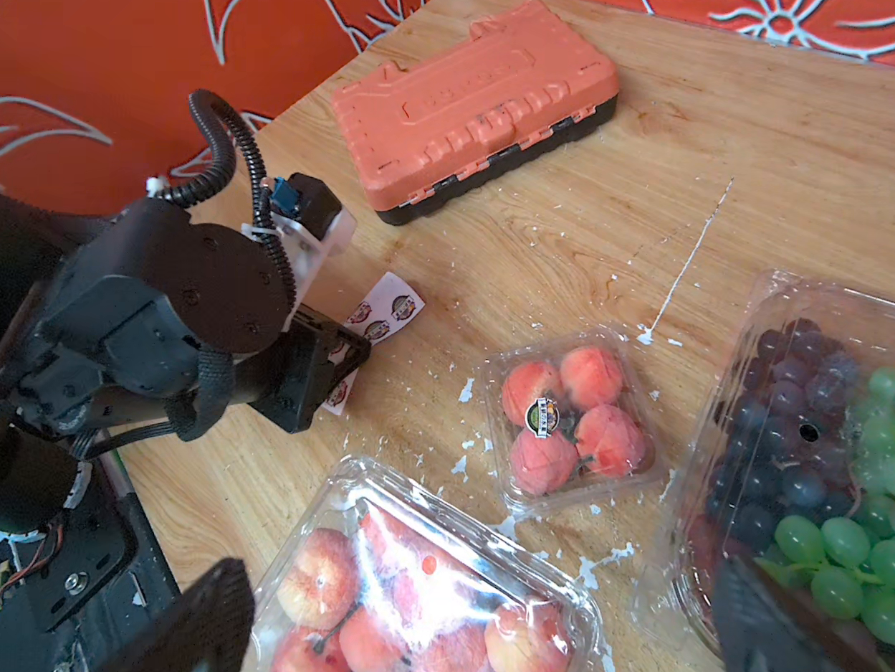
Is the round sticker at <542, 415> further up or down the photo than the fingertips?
Up.
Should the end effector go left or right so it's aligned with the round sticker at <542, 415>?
Right.
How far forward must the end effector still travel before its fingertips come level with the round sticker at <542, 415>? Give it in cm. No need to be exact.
Approximately 18 centimetres.
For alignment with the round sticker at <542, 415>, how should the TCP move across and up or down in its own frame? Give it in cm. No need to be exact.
3 centimetres right, 10 centimetres down.
